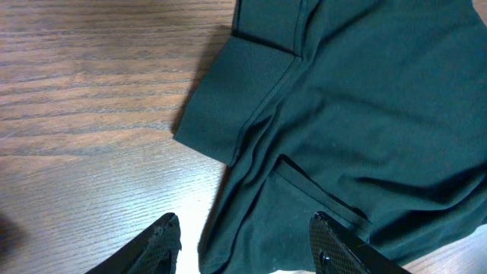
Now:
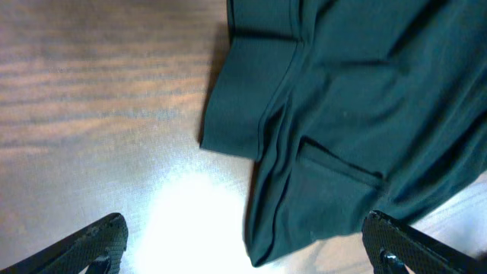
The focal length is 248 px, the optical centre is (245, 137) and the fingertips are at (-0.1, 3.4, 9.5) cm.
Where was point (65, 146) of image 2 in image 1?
[97, 154]
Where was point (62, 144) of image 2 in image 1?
[95, 152]
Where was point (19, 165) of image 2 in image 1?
[56, 172]
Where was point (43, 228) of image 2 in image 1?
[75, 231]
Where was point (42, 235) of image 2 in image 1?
[73, 238]
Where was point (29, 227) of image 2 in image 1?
[62, 230]
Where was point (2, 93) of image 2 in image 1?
[47, 105]
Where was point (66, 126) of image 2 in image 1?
[100, 136]
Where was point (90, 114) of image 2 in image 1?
[122, 125]
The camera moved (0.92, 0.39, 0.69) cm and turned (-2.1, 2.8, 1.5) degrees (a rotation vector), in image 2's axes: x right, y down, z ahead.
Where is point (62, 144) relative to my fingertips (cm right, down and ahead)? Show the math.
In image 1: (95, 152)
Lens distortion: small
Corrected for the turn = (95, 152) rotated by (2.1, -2.8, -1.5) degrees = (79, 147)
Parallax in x = 79 - 62 = 17 px
Pixels from centre = 79 - 245 = -166 px
Depth = (focal length * move right - pixels from centre * move ahead) / parallax = (248 * 0.92 - (-166) * 0.69) / 17 = (228.16 - (-114.54)) / 17 = 342.7 / 17 = 20.2 cm
Right of the camera ~ -15.1 cm
Down from the camera ~ 0.6 cm
Offset = (right, down, depth) - fingertips = (-15.1, 0.6, 20.2) - (-0.1, 3.4, 9.5) = (-15.0, -2.8, 10.7) cm
Would closing now pinch that exact spot? no
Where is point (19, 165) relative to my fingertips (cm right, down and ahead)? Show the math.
In image 1: (56, 172)
Lens distortion: small
Corrected for the turn = (56, 172) rotated by (2.1, -2.8, -1.5) degrees = (38, 169)
Parallax in x = 38 - 19 = 19 px
Pixels from centre = 38 - 245 = -207 px
Depth = (focal length * move right - pixels from centre * move ahead) / parallax = (248 * 0.92 - (-207) * 0.69) / 19 = (228.16 - (-142.83)) / 19 = 370.99 / 19 = 19.5 cm
Right of the camera ~ -18.0 cm
Down from the camera ~ 2.3 cm
Offset = (right, down, depth) - fingertips = (-18.0, 2.3, 19.5) - (-0.1, 3.4, 9.5) = (-17.9, -1.1, 10.0) cm
Would closing now pinch that exact spot? no
